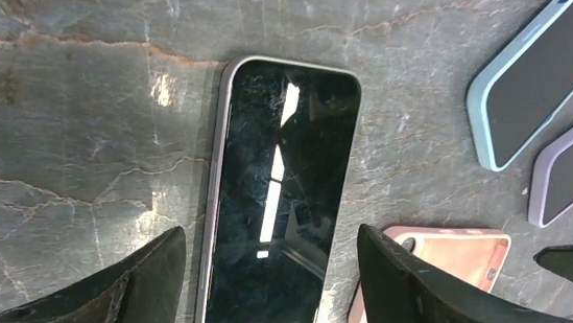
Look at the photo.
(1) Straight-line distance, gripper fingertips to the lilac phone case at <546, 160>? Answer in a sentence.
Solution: The lilac phone case at <546, 160> lies roughly 26.9 cm from the fingertips.
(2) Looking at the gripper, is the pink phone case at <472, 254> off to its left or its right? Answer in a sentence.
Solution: Relative to my fingers, the pink phone case at <472, 254> is on my right.
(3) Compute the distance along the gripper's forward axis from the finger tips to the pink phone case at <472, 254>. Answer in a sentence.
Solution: Along the tool axis, the pink phone case at <472, 254> sits beyond the tool tip by 7.6 cm.
